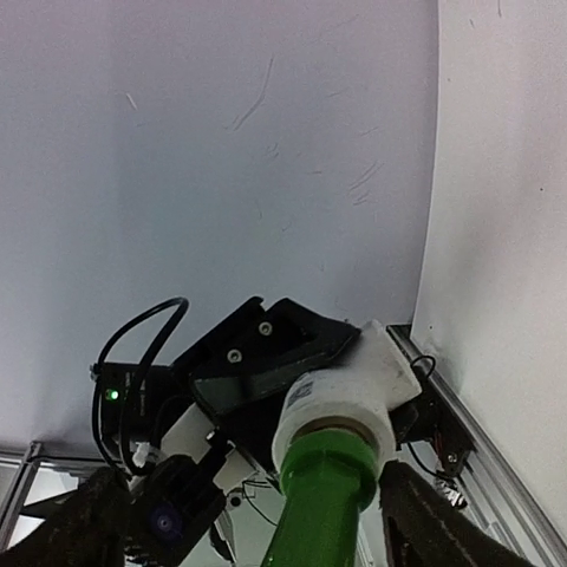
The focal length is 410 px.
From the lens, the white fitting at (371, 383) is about 12.8cm away.
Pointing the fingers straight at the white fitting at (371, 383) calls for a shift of 3.7cm right and 0.2cm up.
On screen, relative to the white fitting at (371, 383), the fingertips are lower.
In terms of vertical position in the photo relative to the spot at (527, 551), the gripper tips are further up.
